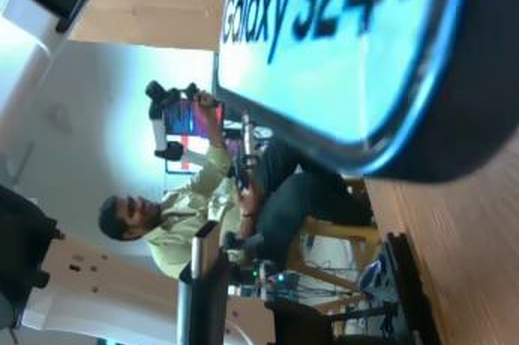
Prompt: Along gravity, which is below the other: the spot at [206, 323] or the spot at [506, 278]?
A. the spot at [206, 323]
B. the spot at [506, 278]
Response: B.

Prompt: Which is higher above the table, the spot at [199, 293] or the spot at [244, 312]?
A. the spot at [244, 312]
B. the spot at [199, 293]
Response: B.

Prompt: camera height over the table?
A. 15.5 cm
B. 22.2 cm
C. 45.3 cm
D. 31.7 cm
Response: B.

